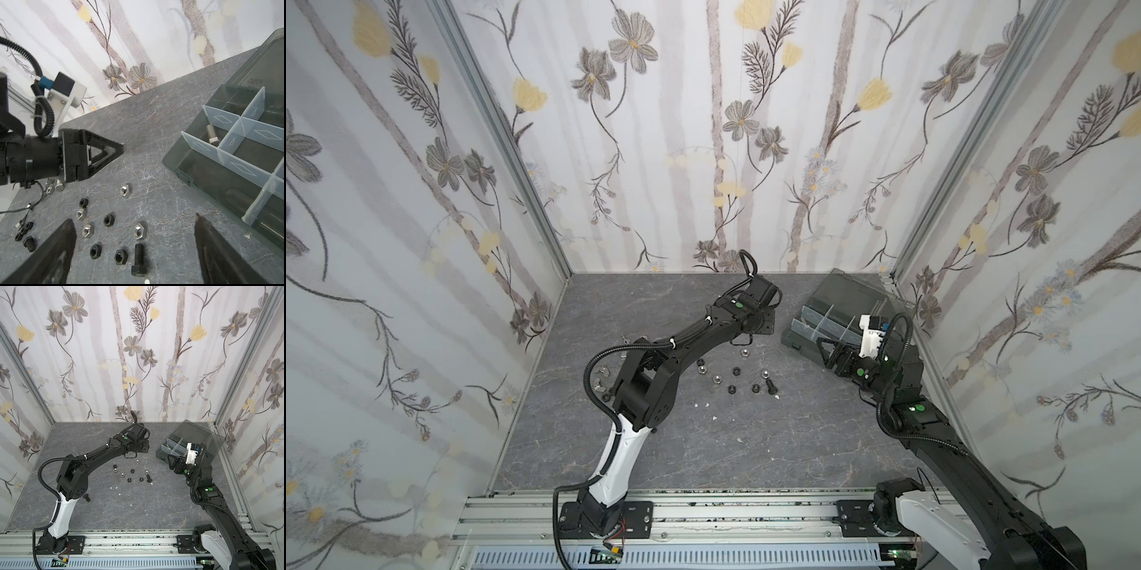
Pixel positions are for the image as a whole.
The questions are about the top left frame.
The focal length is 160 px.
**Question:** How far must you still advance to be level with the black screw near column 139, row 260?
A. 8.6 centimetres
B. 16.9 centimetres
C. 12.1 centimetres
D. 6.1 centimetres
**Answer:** A.

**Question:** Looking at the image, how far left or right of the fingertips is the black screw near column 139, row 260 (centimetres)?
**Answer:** 1.0 centimetres right

